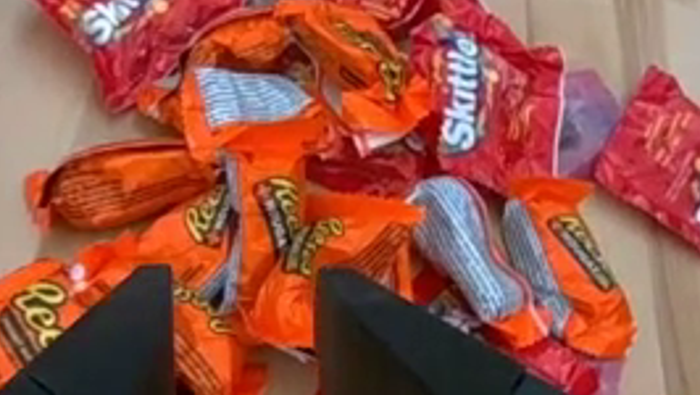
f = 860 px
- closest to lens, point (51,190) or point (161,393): Point (161,393).
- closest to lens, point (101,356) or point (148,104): Point (101,356).
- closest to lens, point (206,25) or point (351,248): Point (351,248).
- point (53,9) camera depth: 326 mm.
